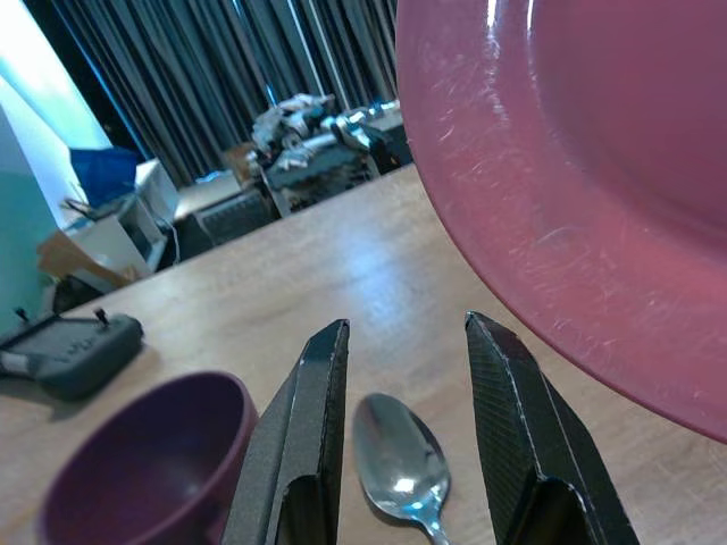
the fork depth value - fork not found
the surface at (209, 285) → the surface at (327, 256) length - 0.143 m
nearest pick (the silver spoon, the surface at (318, 474)) - the surface at (318, 474)
